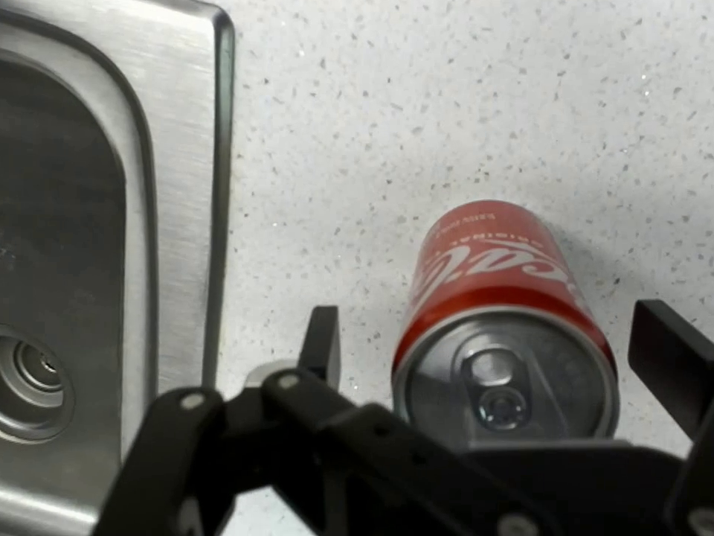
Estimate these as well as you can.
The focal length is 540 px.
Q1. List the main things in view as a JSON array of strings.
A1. ["soda can", "sink", "speckled countertop", "black robot gripper"]

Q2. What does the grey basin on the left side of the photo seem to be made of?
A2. Stainless steel

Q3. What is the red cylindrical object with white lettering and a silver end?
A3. A Coca-Cola can

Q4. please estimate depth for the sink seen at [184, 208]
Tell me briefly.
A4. Depth: 24.0 cm.

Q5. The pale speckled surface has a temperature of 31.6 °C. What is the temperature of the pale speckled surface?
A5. 31.6 °C

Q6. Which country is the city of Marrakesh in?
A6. Marrakesh is in Morocco.

